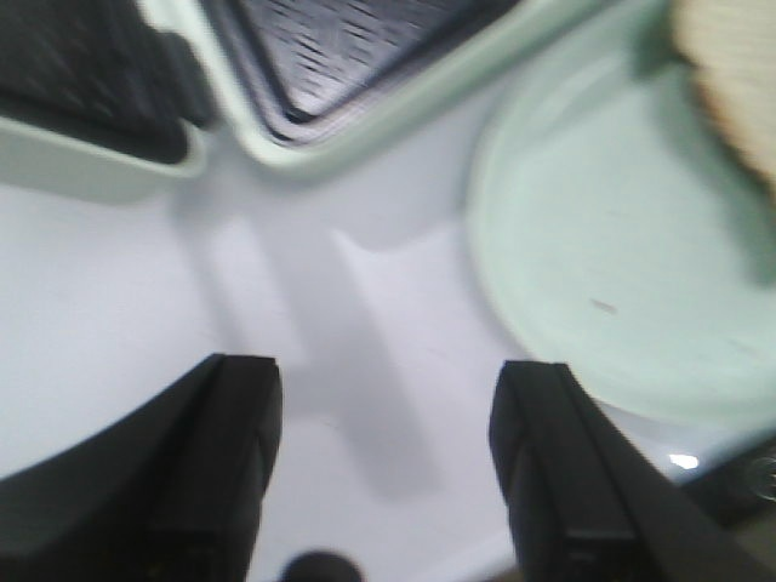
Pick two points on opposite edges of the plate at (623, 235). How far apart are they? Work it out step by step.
Real size ≈ 16.9 cm
Edges: (533, 68), (720, 425)
Size in the image = √((720 − 533)² + (425 − 68)²) = 403 px
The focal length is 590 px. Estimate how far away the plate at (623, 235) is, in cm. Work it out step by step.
Depth = focal length × real size / size in the image = 590 × 16.9 / 403 = 24.7 cm
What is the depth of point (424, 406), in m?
0.280
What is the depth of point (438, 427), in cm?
27.7
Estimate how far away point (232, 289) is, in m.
0.321
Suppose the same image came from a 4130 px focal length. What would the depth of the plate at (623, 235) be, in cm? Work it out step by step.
Depth = focal length × real size / size in the image = 4130 × 16.9 / 403 = 173.2 cm
